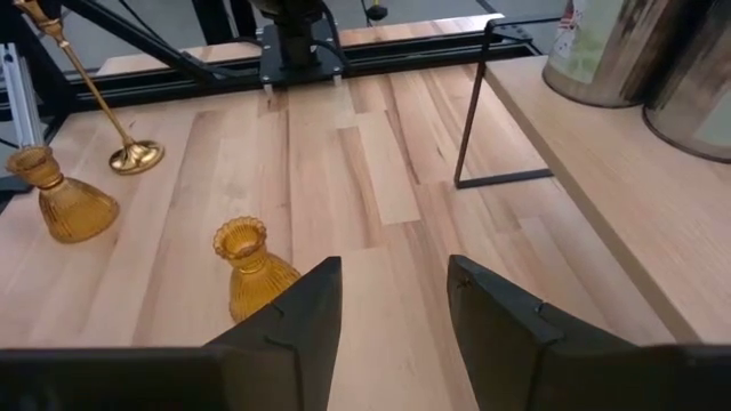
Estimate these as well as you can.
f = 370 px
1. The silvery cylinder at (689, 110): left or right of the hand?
It's right for the silvery cylinder at (689, 110).
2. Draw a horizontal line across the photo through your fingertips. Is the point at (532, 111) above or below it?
The point at (532, 111) appears above the fingertips in the photo.
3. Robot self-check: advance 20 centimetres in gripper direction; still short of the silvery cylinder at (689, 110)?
no
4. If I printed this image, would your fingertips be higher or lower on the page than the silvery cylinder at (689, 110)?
The fingertips are lower in the image.
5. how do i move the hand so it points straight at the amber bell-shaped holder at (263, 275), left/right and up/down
Shift 8.8 centimetres left and 9.3 centimetres down.
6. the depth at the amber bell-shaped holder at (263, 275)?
Around 28.5 centimetres.
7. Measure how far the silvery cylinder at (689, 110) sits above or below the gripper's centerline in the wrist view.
Approximately 3.4 centimetres up.
